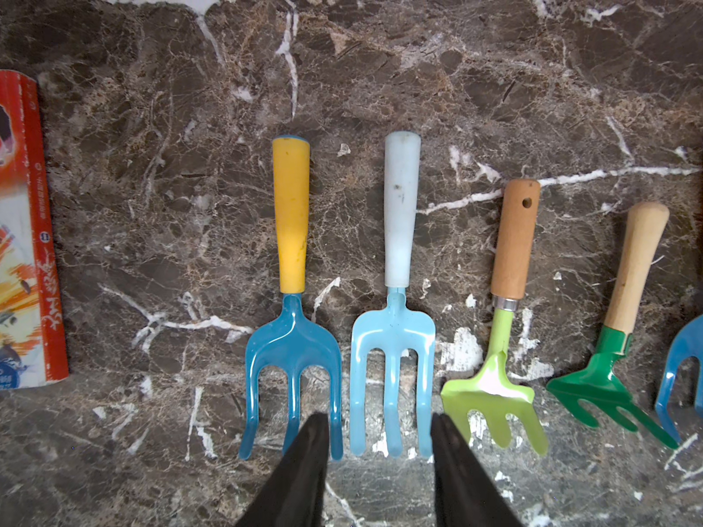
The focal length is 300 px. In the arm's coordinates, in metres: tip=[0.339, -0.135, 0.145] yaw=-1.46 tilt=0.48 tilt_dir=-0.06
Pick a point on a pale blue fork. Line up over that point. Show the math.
Pale blue fork: pixel (393, 355)
Going straight down, the gripper lands at: (365, 336)
Error right in the image ≈ 0.022 m
Error up in the image ≈ -0.014 m
Image right, in the arm's axes = (cos(yaw), sin(yaw)) = (cos(-1.46), sin(-1.46)) = (0.111, -0.994)
Image up, in the arm's axes = (-sin(yaw), cos(yaw)) = (0.994, 0.111)
Move = error right × image right + error up × image up = 0.022 × (0.111, -0.994) + (-0.014) × (0.994, 0.111) = (-0.011, -0.023) m
Goal = tip + move = (0.339, -0.135) + (-0.011, -0.023) = (0.328, -0.158) m
Distance to move = √((-0.011)² + (-0.023)²) = 0.025 m
Lined up to begin with (within 0.02 m)? 0.025 ≥ 0.02, so no
